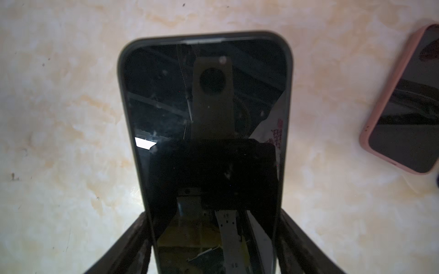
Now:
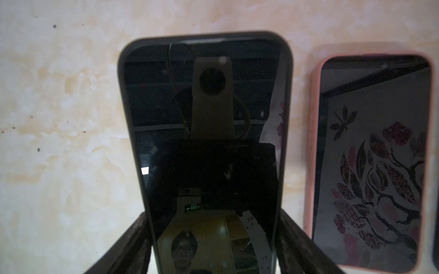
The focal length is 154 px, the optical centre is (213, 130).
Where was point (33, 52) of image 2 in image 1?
out of view
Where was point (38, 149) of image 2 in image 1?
[183, 5]
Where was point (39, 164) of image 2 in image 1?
[179, 16]
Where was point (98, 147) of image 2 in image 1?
[234, 22]
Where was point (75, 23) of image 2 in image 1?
out of view
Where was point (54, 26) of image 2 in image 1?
out of view
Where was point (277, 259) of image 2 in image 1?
on the gripper
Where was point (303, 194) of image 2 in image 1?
[372, 110]
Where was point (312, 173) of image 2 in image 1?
[389, 93]
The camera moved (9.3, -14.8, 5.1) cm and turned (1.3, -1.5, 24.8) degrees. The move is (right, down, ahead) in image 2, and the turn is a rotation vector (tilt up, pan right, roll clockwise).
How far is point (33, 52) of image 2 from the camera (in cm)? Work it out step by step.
In image 1: out of view, so can't triangulate
Depth by eye ≈ 16.9 cm
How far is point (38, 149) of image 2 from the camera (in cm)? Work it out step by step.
In image 1: (183, 5)
Lens distortion: small, but non-square pixels can throw off triangulation
Depth by eye ≈ 16.9 cm
